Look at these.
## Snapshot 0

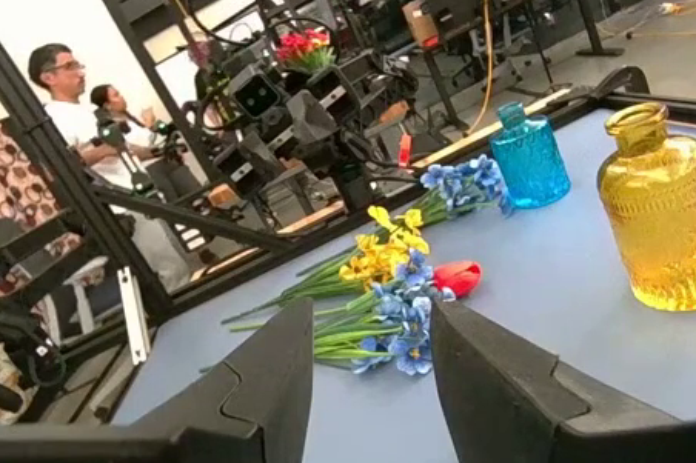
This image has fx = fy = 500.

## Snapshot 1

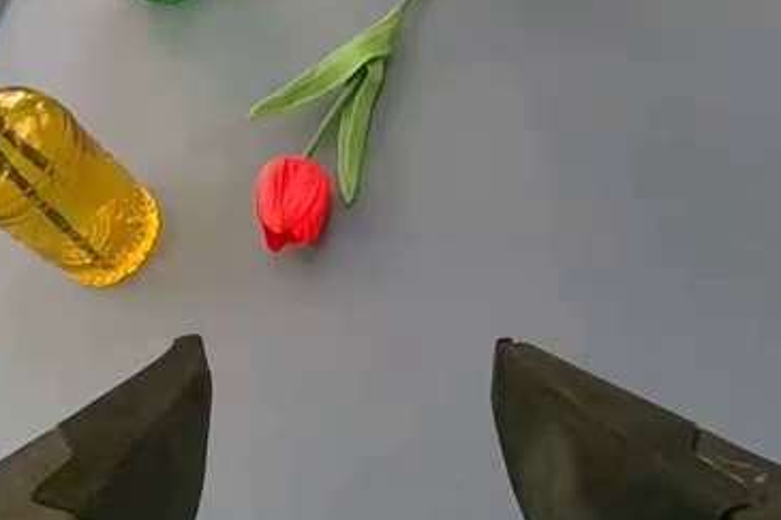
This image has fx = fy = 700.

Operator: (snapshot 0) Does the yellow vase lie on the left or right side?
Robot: right
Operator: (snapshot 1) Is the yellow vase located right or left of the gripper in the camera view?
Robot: left
